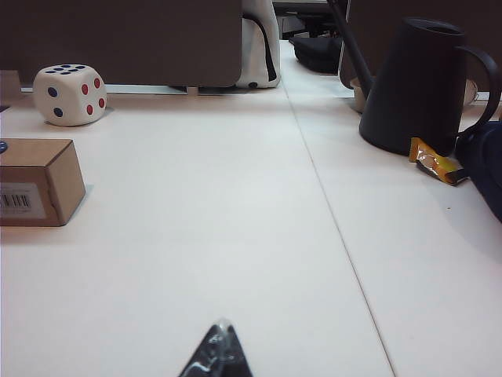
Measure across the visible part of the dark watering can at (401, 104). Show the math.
True size ≈ 18.7 cm
Endpoints: (392, 152), (420, 18)
Apparent size = sqrt((420 - 392)^2 + (152 - 18)^2) = 137 px
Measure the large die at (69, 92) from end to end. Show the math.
True size ≈ 10.1 cm
Endpoints: (69, 64), (69, 126)
Apparent size = 126 - 64 = 62 px
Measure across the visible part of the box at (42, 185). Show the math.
True size ≈ 8.9 cm
Endpoints: (42, 139), (42, 225)
Apparent size = 225 - 139 = 86 px
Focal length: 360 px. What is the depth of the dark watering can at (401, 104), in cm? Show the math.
Depth = focal length * true size / apparent size = 360 * 18.7 / 137 = 49.1 cm
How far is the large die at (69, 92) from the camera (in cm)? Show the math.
Depth = focal length * true size / apparent size = 360 * 10.1 / 62 = 58.6 cm
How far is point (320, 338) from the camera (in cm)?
25.6
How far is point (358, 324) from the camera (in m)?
0.267
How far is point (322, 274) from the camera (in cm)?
31.1
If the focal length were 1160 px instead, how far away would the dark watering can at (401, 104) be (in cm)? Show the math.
Depth = focal length * true size / apparent size = 1160 * 18.7 / 137 = 158.3 cm
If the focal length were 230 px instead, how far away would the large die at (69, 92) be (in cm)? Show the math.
Depth = focal length * true size / apparent size = 230 * 10.1 / 62 = 37.5 cm
